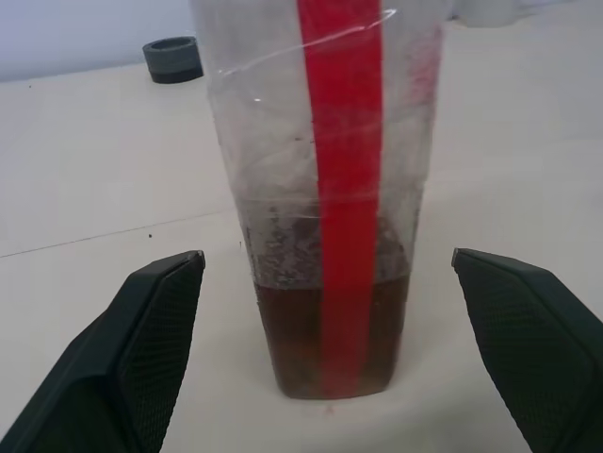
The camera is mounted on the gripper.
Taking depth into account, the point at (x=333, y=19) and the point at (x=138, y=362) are 2.8 inches apart.
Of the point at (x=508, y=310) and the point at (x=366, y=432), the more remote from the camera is the point at (x=366, y=432).
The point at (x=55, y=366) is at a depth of 2.3 inches.
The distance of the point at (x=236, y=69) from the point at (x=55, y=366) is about 2.6 inches.
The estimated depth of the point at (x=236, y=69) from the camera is 3.1 inches.
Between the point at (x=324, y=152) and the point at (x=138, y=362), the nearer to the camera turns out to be the point at (x=138, y=362).
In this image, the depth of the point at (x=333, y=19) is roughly 2.8 inches.
